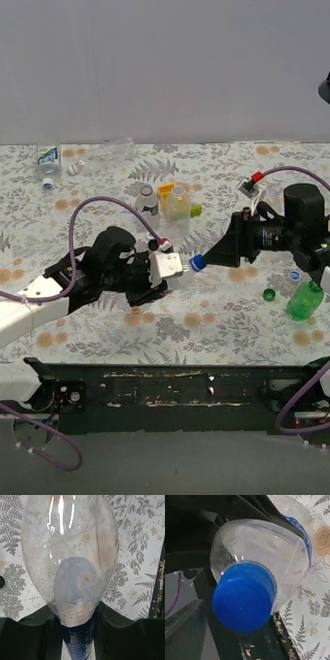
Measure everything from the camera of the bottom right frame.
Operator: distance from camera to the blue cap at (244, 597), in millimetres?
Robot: About 152 millimetres.
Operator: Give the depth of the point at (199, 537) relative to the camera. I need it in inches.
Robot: The point at (199, 537) sits about 9.6 inches away.
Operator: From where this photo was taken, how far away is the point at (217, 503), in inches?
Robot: The camera is 8.6 inches from the point at (217, 503).
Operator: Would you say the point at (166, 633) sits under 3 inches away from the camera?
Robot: No
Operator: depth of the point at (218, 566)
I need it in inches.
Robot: It's roughly 8.7 inches from the lens.
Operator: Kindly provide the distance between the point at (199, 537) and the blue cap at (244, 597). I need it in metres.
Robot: That's roughly 0.107 metres.
